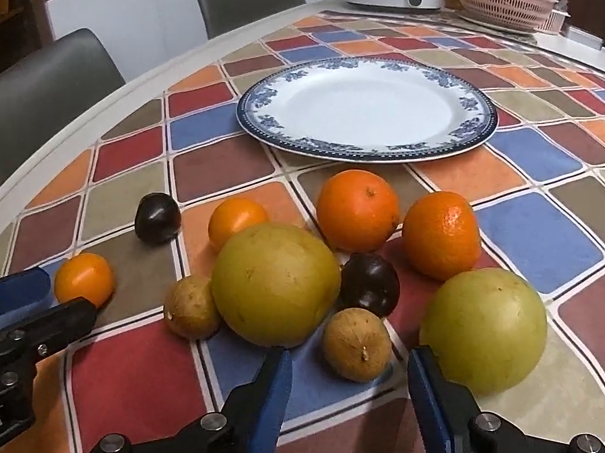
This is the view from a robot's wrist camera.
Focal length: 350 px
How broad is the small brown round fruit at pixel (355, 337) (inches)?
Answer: about 0.9 inches
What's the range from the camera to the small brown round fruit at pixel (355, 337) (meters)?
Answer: about 0.121 meters
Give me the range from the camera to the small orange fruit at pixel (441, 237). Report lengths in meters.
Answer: about 0.143 meters
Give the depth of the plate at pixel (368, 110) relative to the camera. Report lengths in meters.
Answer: about 0.274 meters
